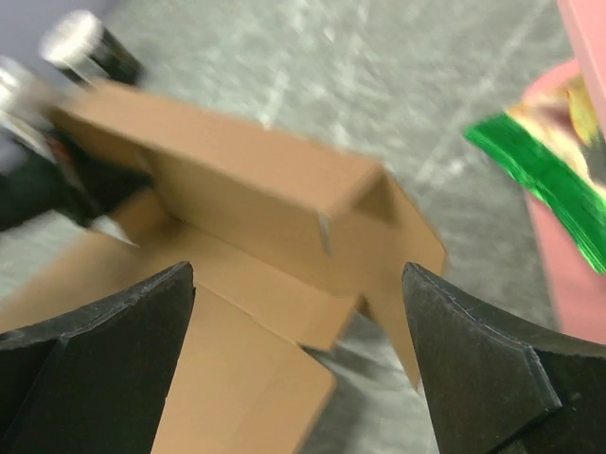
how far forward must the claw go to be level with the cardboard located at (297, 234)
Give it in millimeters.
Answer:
Approx. 126 millimeters
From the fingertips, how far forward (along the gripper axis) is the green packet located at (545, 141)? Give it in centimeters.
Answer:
Approx. 17.3 centimeters
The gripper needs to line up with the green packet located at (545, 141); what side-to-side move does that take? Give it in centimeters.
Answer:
20.3 centimeters right
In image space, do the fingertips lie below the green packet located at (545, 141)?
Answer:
Yes
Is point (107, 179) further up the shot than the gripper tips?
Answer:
Yes
